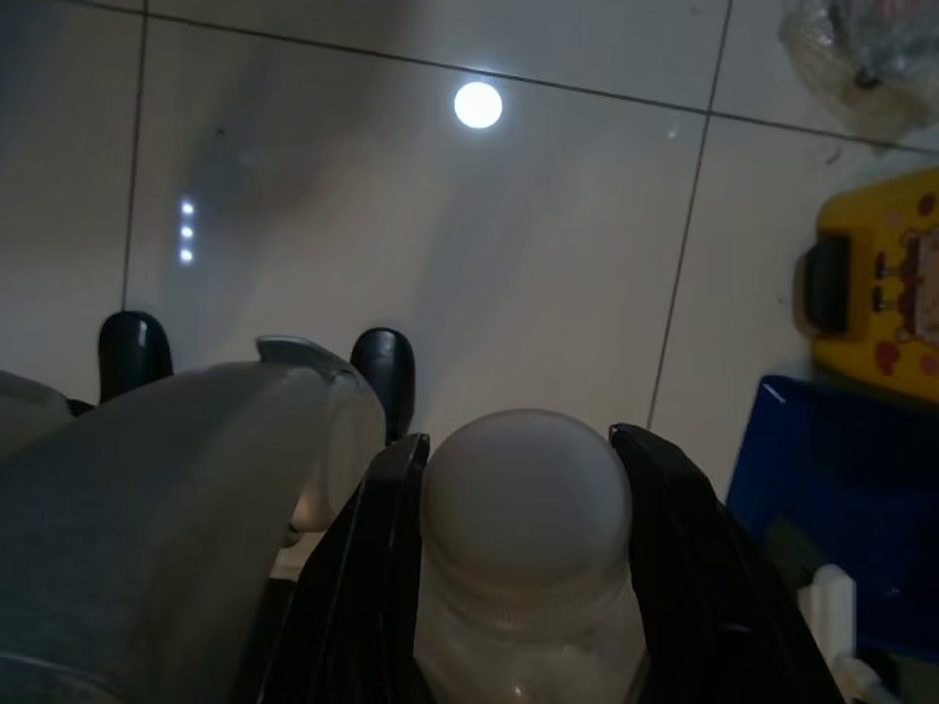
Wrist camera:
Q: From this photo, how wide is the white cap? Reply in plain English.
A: Width-wise, the white cap comes in at 0.031m.
